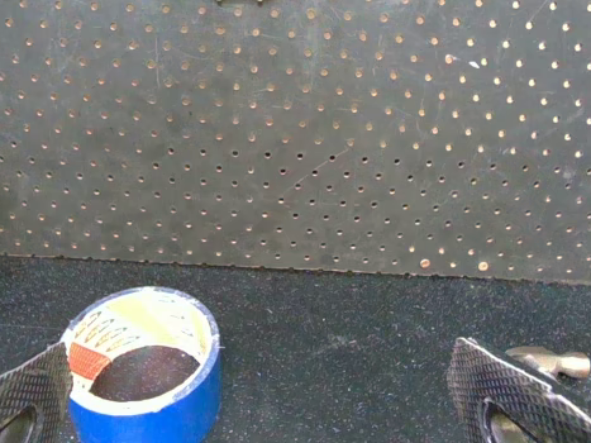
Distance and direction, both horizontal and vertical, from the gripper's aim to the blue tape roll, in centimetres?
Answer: Left 4.4 centimeters, down 11.0 centimeters
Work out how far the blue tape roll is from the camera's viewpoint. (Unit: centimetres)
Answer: 20.4 centimeters
